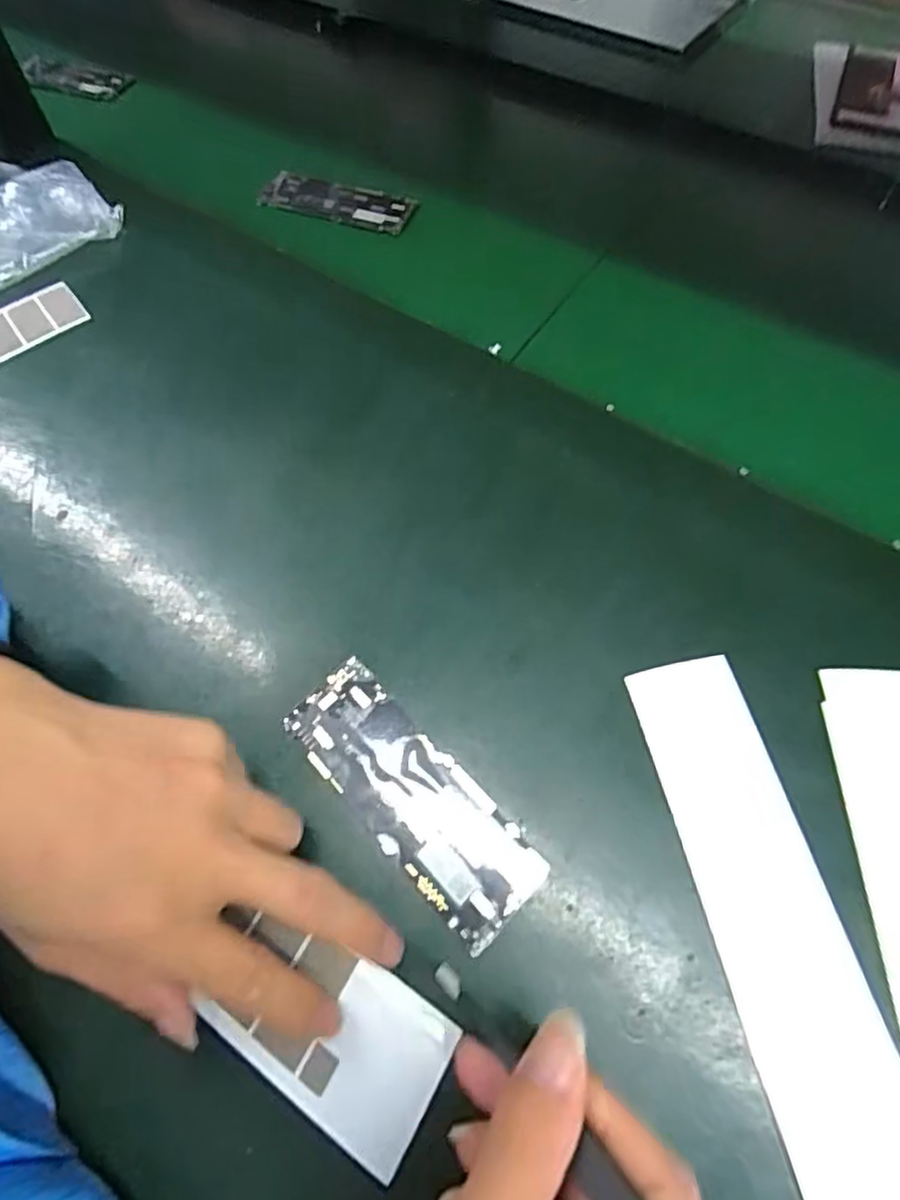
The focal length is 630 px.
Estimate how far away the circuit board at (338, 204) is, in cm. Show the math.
Opposite edges: (264, 187), (411, 220)
Actual span: about 11.8 cm
Span in pixels = sqrt((411 - 264)^2 + (220 - 187)^2) = 151 px
Distance = focal length * actual span / span in pixels = 630 * 11.8 / 151 = 49.2 cm
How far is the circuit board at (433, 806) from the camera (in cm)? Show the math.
Opposite edges: (319, 685), (514, 915)
Actual span: about 12.9 cm
Span in pixels = sqrt((514 - 319)^2 + (915 - 685)^2) = 302 px
Distance = focal length * actual span / span in pixels = 630 * 12.9 / 302 = 26.9 cm
